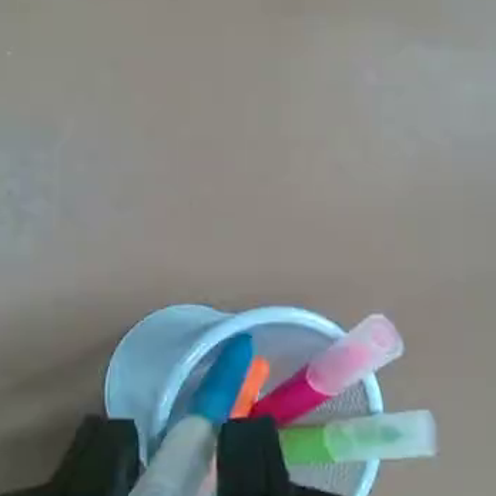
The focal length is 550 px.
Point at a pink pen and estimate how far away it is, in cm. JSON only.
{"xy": [372, 342], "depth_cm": 18.9}
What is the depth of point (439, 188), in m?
0.338
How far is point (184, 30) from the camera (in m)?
0.278
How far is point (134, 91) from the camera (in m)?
0.268
